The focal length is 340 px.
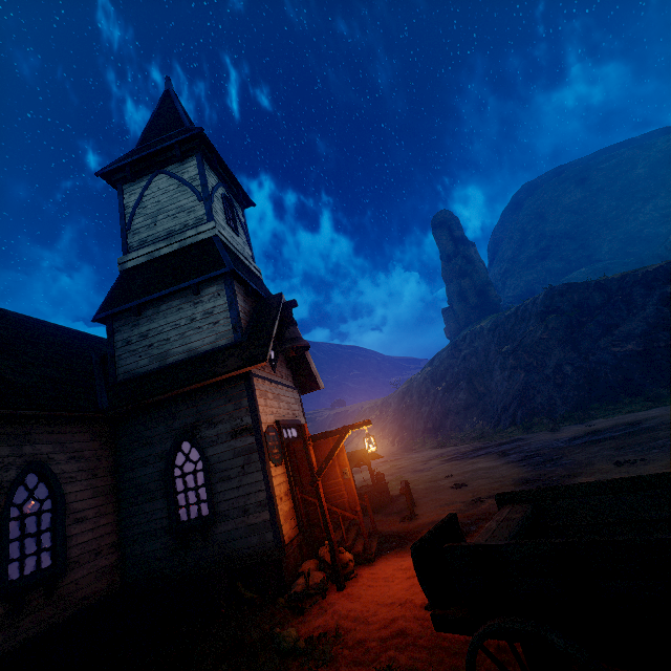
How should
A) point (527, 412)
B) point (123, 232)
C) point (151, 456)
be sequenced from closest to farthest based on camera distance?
point (151, 456) < point (123, 232) < point (527, 412)

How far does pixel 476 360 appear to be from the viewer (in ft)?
147

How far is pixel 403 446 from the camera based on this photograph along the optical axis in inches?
1665

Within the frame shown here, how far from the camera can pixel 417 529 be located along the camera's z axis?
9.31 metres

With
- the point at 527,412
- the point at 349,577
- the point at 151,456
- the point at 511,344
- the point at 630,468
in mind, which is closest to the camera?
the point at 349,577

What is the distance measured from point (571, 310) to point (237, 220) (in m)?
34.2

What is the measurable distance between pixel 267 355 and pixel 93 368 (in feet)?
22.4

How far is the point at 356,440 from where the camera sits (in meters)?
51.0

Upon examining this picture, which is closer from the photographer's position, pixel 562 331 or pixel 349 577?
pixel 349 577

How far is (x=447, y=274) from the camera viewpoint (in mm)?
68812

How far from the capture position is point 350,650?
15.6 feet

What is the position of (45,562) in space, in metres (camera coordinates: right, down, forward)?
(-7.56, 5.92, 8.75)

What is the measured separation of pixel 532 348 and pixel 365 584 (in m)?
33.2

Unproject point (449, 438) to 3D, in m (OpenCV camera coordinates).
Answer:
(12.39, 11.24, 36.53)

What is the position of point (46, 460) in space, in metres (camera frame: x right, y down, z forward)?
(-6.09, 2.64, 7.07)

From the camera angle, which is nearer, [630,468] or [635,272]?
[630,468]

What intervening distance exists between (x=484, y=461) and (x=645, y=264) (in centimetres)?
6577

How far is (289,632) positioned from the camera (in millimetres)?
5184

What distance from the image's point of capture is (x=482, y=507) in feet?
31.6

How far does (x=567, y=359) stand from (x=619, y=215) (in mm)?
74246

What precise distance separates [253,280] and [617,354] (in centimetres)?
2880

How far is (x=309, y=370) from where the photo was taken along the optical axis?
1243cm

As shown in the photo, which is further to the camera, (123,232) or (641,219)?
(641,219)
